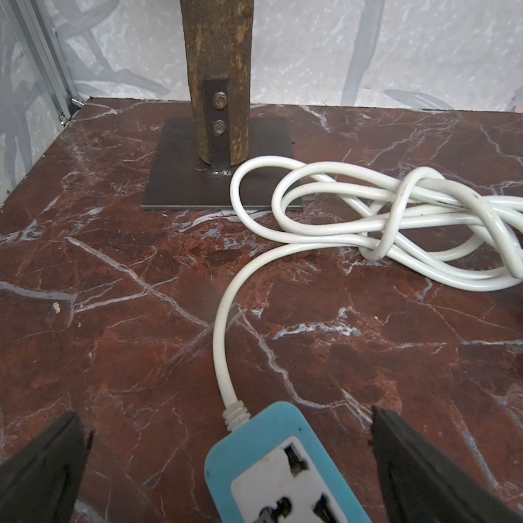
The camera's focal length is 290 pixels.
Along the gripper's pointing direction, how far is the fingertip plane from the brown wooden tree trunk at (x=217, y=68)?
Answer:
0.190 meters
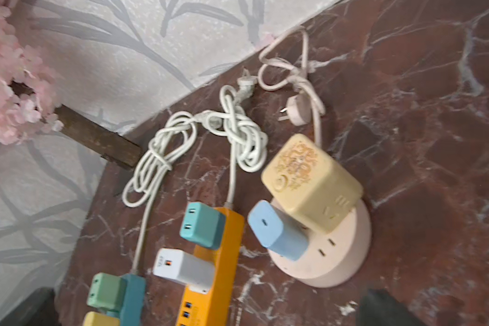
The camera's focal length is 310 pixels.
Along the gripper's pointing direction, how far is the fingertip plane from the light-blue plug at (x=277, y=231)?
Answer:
0.148 meters
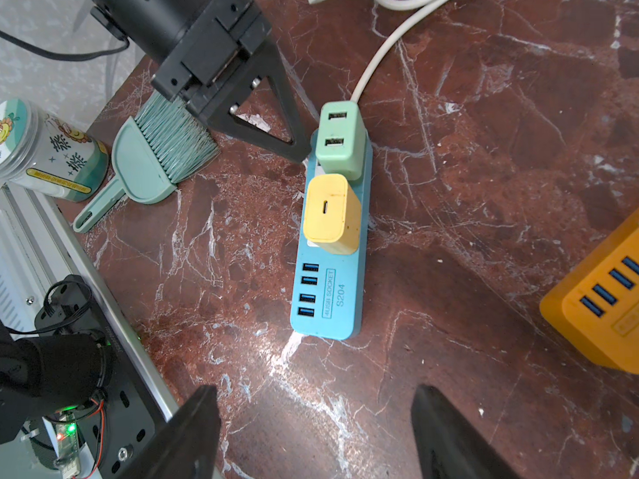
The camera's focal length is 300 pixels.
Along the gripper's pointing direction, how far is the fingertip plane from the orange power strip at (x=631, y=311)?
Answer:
0.067 meters
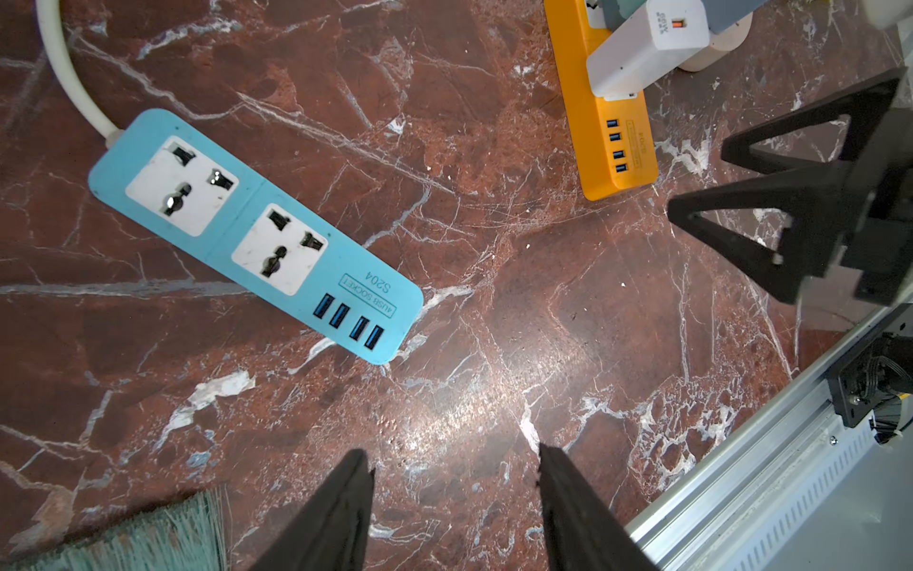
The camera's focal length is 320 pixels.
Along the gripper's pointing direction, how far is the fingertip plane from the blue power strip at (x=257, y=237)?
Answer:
0.092 meters
